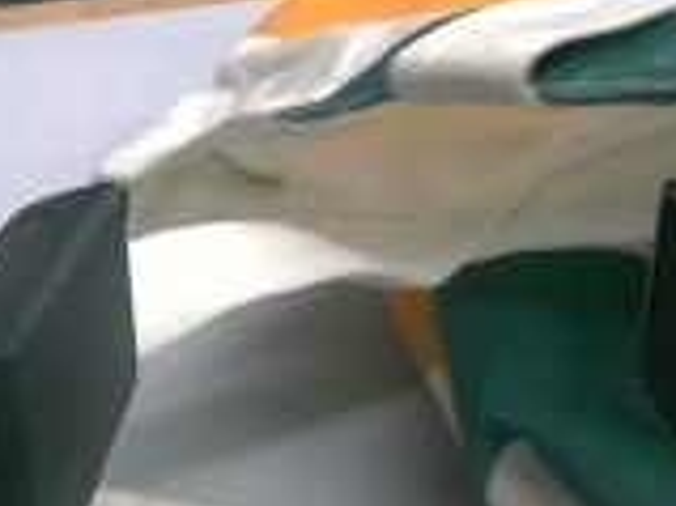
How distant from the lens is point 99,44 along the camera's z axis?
1.343 ft

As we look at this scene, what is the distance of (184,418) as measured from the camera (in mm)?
261

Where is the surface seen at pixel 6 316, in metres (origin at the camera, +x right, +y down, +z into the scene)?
(-0.028, 0.005, 0.077)

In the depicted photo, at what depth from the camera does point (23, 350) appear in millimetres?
74

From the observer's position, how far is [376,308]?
0.309 m

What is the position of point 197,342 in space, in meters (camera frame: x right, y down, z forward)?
(-0.043, 0.028, 0.284)

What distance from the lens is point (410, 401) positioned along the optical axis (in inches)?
10.96

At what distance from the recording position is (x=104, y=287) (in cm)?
9.6

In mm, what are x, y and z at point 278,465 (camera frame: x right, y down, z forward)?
(-16, 59, 253)

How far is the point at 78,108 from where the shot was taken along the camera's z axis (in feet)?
1.217

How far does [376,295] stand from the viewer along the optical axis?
0.313 metres

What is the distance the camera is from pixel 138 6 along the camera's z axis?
46.8cm
